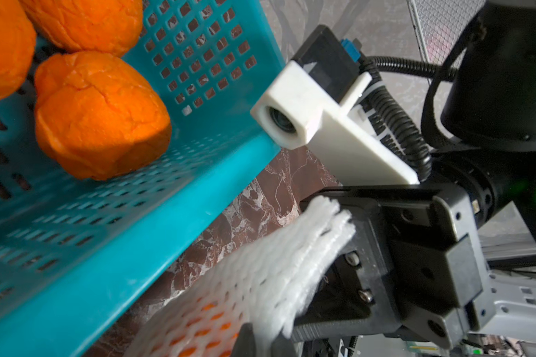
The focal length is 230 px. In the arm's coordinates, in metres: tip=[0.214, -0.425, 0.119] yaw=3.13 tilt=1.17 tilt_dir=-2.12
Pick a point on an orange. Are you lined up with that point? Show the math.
Orange: at (185, 354)
Going straight down, the gripper lands at: (145, 329)
Gap right in the image ≈ -0.025 m (as if seen from straight overhead; perspective puts the point's pixel right of the landing spot)
Gap up in the image ≈ -0.005 m
Image right, in the arm's axes = (cos(yaw), sin(yaw)) = (cos(3.13), sin(3.13)) = (-1.000, 0.012)
Image up, in the arm's axes = (-sin(yaw), cos(yaw)) = (-0.012, -1.000)
Move = gap right × image right + gap up × image up = -0.025 × (-1.000, 0.012) + (-0.005) × (-0.012, -1.000) = (0.025, 0.005) m
New position = tip + move = (0.214, -0.425) + (0.025, 0.005) = (0.239, -0.420) m
Distance to move = √(0.025² + 0.005²) = 0.025 m
Lined up (within 0.02 m)? 0.025 ≥ 0.02, so no
